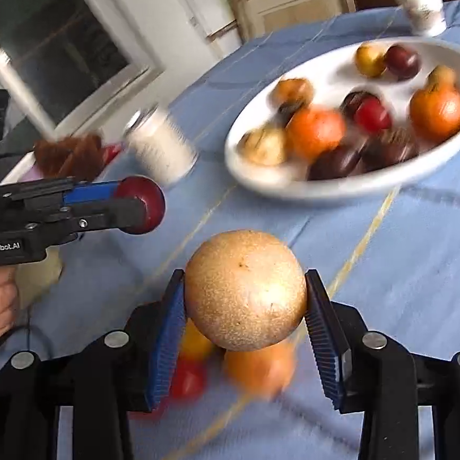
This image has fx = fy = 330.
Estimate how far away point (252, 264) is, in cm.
10.6
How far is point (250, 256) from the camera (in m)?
0.108
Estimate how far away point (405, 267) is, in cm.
17.8
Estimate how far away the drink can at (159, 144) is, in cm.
39.6
